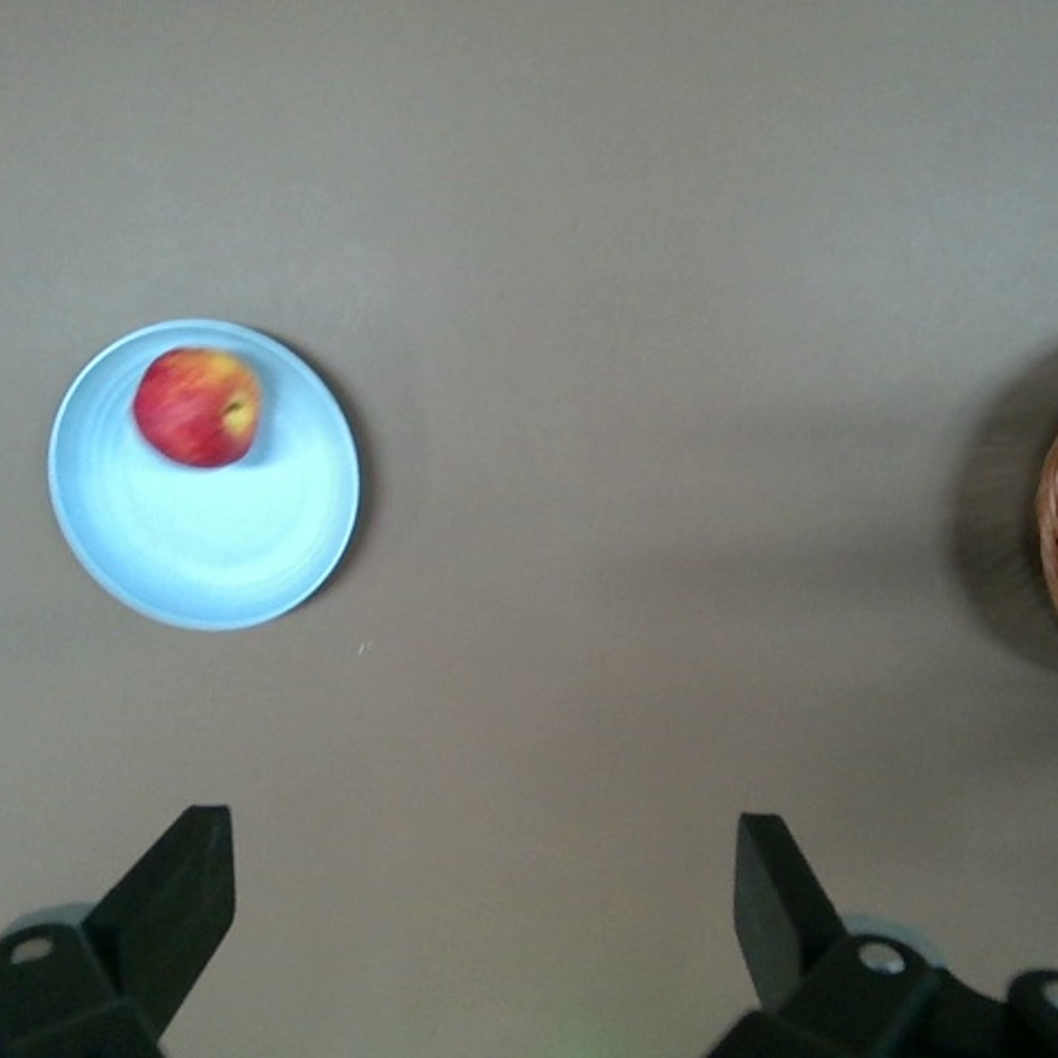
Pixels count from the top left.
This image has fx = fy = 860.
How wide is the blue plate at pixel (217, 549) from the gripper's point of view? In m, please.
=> Approx. 0.198 meters.
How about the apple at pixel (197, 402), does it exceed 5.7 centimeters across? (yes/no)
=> Yes.
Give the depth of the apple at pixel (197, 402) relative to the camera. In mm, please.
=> Approx. 500 millimeters.
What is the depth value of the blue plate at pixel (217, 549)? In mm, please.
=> Approx. 572 millimeters.
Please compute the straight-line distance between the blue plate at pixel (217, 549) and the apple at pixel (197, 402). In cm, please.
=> Approx. 11.5 centimeters.
